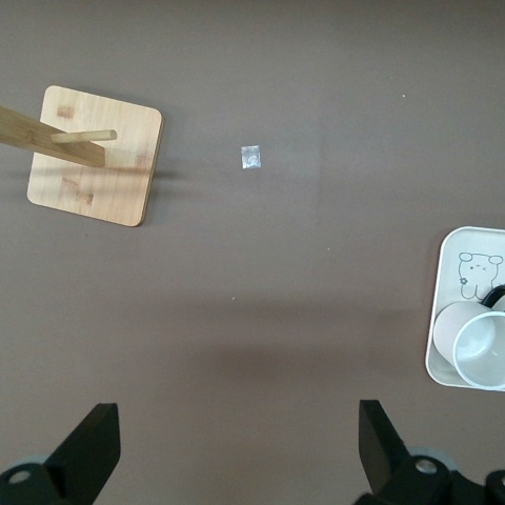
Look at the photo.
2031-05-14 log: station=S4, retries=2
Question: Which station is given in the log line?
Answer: The station is S4.

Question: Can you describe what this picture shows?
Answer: Seen from above, a grey-brown surface holds a wooden stand with a peg, a small shiny square, and a white tray with a white mug on it, with two black gripper fingers at the bottom edge.

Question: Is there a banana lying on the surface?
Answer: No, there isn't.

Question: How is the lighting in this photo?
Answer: The lighting is soft and fairly dim, with gentle shadows and a faint sheen on the surface.

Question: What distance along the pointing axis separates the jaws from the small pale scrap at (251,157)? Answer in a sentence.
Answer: Counting only the direction the gripper points, the small pale scrap at (251,157) is ahead of the jaw tips by 397 millimeters.

